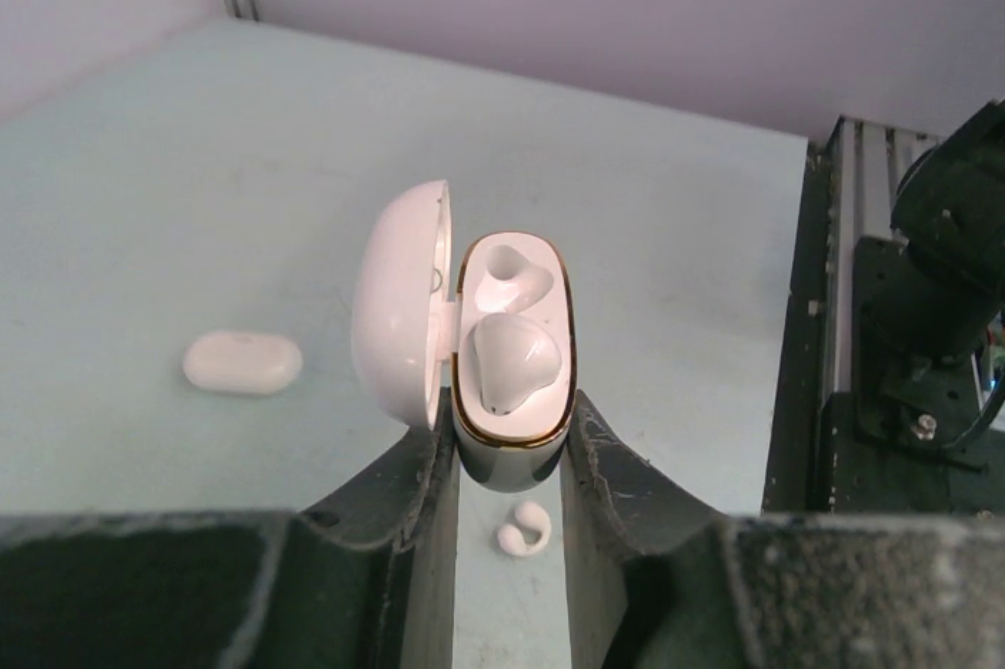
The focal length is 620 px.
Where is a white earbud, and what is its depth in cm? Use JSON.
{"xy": [530, 512], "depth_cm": 30.5}
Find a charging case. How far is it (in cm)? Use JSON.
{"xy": [496, 330], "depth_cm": 10.8}
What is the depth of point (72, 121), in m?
0.57
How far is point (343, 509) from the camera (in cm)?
7.7
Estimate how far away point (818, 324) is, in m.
0.44
